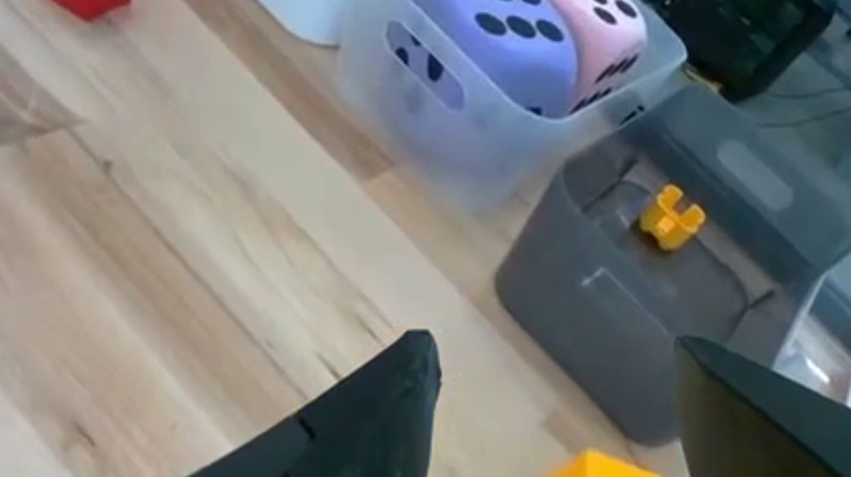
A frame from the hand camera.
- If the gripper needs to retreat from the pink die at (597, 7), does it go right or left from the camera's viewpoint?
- left
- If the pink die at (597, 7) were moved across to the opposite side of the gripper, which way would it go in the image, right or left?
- left
